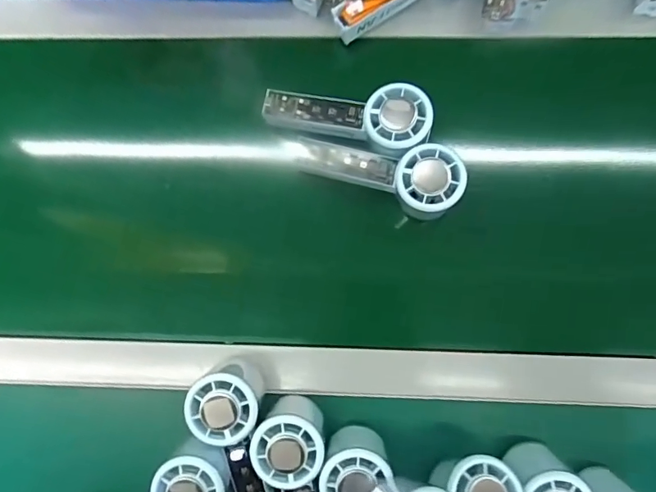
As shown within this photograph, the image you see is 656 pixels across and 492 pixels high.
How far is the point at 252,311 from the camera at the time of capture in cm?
115.3

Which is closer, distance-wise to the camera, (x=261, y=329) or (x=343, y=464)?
(x=343, y=464)

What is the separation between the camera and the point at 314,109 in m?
0.425

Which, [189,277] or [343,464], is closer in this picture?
[343,464]

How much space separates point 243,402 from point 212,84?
0.399 m

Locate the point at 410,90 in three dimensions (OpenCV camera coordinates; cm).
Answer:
(7.0, -13.3, 39.9)

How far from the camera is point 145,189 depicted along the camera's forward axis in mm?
1124

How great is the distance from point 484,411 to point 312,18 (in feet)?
1.508

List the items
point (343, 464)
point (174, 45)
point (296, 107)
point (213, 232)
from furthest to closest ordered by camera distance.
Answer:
point (213, 232)
point (174, 45)
point (296, 107)
point (343, 464)

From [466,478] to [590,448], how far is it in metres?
0.205

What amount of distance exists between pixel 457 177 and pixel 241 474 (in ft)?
1.001

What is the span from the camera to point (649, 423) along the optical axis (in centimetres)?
42.9

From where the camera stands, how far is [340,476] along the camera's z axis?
36.2 centimetres

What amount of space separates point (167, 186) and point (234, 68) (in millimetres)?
593

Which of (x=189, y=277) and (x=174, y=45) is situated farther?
(x=189, y=277)

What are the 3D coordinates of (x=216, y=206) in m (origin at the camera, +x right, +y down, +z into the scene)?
(-0.259, -0.092, 1.080)

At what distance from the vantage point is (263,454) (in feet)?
1.206

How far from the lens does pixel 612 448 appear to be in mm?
452

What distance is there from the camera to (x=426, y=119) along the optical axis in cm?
39.4

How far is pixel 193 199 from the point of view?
1091 millimetres

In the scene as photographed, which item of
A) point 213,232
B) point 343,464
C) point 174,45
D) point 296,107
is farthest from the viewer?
point 213,232

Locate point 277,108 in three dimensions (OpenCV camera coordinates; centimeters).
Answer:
(-4.7, -12.7, 43.1)

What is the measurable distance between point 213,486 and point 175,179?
84.2 cm
